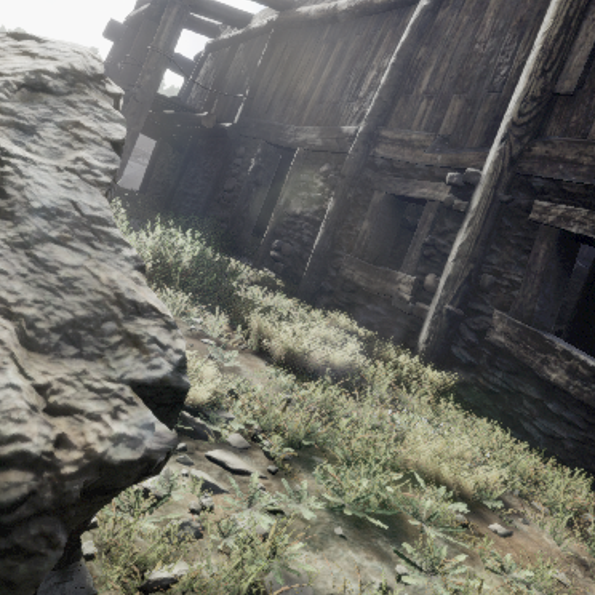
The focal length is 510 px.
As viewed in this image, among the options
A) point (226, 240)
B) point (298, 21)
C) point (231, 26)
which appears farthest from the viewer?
point (231, 26)

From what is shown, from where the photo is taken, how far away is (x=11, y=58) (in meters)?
1.93

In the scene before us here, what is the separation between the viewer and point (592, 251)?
1350 cm

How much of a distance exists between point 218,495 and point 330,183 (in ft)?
20.0

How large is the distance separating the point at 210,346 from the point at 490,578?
2230 millimetres

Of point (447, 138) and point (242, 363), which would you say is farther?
point (447, 138)

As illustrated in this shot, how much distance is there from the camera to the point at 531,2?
214 inches

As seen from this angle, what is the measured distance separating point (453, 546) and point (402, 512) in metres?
0.26

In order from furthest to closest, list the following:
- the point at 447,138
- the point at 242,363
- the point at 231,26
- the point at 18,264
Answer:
the point at 231,26 → the point at 447,138 → the point at 242,363 → the point at 18,264

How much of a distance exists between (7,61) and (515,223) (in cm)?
445

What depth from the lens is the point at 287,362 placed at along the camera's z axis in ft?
13.2

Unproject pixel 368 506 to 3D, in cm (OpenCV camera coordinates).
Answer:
(34, 96, 246)

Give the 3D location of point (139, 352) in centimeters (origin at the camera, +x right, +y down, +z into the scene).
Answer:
(-34, 12, 114)

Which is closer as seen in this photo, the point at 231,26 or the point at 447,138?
the point at 447,138

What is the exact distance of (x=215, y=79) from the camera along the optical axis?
1280cm

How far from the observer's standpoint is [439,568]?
82.2 inches

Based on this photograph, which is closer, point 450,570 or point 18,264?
point 18,264

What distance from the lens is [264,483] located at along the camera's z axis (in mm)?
2315

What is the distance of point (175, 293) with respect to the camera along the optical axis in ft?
14.9

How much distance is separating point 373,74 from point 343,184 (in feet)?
6.23

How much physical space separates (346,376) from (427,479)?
1.48m

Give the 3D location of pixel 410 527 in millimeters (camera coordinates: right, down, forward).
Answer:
(521, 1039, 2410)

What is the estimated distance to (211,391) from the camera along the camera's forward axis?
2.69 metres
